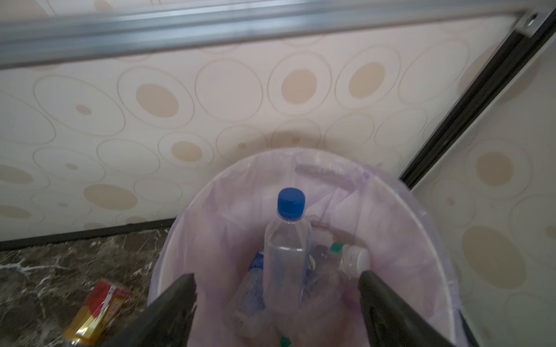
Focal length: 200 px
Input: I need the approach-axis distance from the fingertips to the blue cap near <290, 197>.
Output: ~0.121 m.
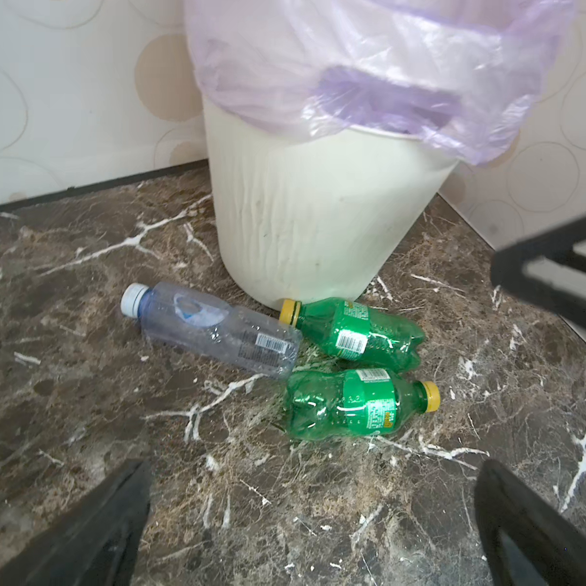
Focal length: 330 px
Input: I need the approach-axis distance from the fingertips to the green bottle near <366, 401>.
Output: ~0.168 m.
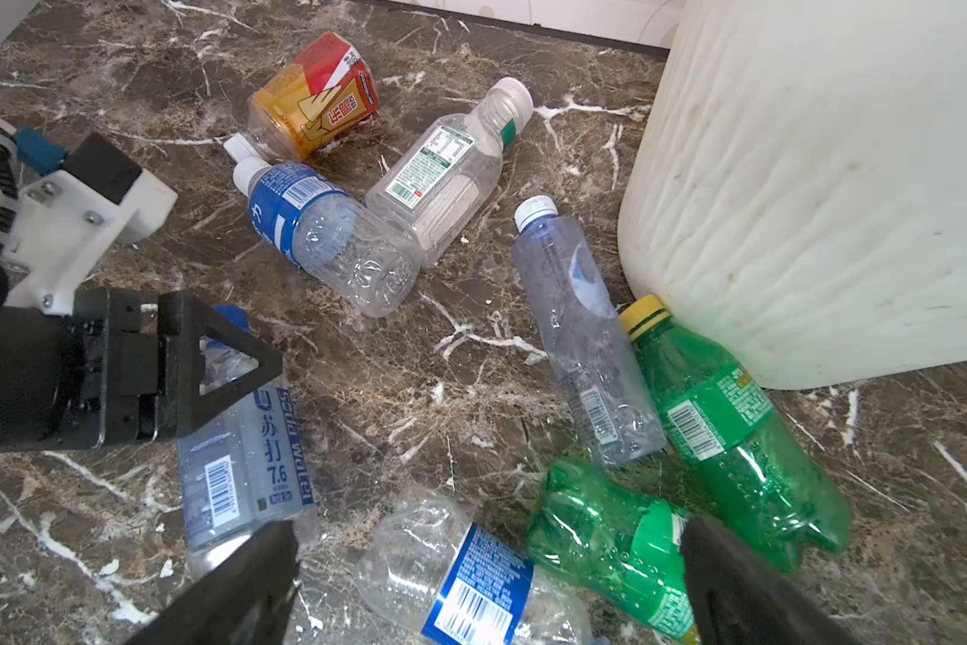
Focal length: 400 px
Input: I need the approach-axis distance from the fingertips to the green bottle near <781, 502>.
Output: ~0.087 m.
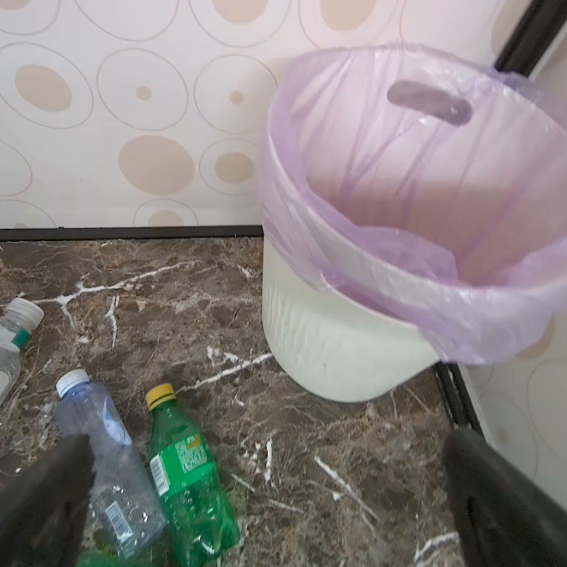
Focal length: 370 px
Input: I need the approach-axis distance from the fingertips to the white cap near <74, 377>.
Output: ~0.242 m.
